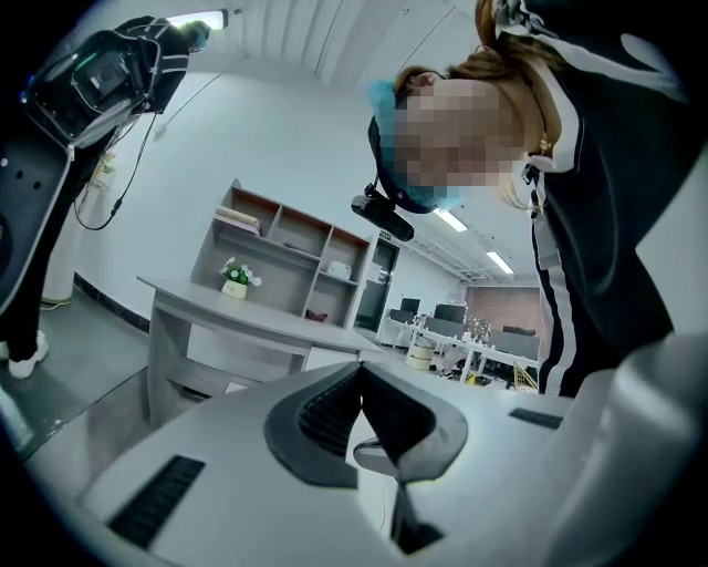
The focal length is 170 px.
Q: Find a grey desk and give the pixel.
A: <220, 312>
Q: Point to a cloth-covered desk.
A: No cloth-covered desk in view.
